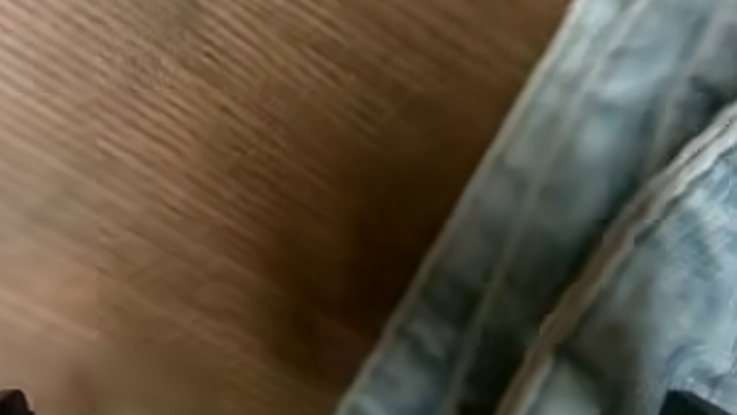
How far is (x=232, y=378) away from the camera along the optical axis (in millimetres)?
123

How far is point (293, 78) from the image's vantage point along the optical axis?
0.111 metres

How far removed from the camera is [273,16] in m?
0.107

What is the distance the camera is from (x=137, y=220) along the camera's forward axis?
11.0 centimetres

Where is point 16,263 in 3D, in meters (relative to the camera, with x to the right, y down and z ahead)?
(-0.059, 0.009, 0.106)

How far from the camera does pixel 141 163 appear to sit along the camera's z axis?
0.108 meters

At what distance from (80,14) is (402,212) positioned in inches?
2.57

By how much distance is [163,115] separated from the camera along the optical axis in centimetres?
10.7

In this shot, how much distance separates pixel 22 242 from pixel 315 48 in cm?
5.9

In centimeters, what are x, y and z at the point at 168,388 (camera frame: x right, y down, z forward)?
(-3.8, 3.4, 12.0)

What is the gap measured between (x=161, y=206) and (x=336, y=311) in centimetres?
3.9

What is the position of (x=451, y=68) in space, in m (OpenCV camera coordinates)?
(0.015, -0.026, 0.118)

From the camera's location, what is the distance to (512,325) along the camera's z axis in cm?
12.8

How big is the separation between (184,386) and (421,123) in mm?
66

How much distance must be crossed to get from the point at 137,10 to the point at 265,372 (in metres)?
0.070

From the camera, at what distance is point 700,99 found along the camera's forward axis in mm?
119

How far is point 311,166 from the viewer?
11.6cm
